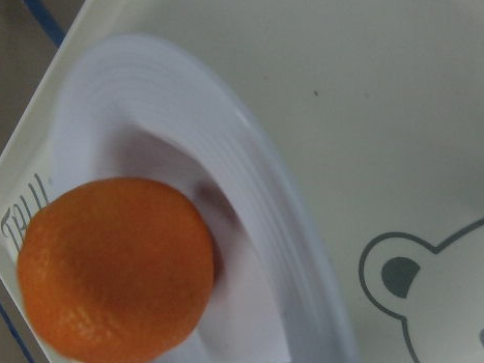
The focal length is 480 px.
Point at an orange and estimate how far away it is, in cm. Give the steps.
Position in the image: (116, 268)
Edge pixels: (18, 272), (212, 272)
Span in the image = 212 − 18 = 194 px
True span ≈ 5.8 cm
Depth = focal length × true span ÷ span in the image = 480 × 5.8 ÷ 194 = 14.4 cm
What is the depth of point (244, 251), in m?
0.177
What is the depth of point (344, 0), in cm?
16.1
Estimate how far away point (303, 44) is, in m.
0.173
